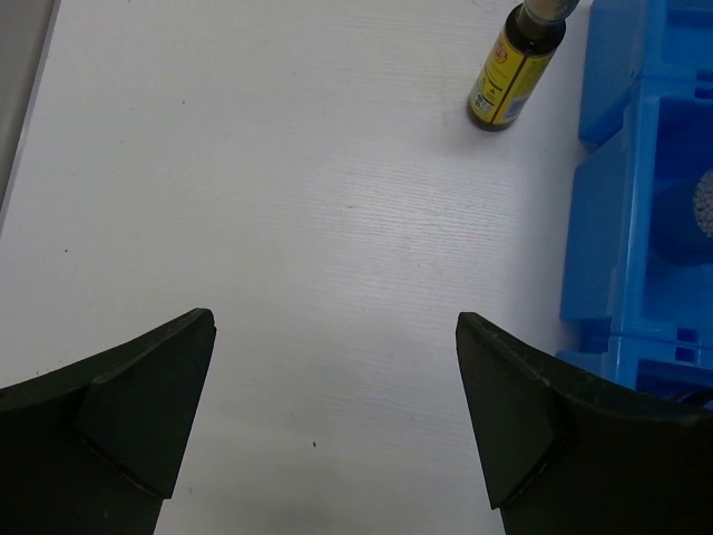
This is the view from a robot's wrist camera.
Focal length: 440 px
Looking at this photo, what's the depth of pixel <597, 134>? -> About 344 millimeters.
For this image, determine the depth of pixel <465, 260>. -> About 359 millimeters.
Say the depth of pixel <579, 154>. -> About 365 millimeters.
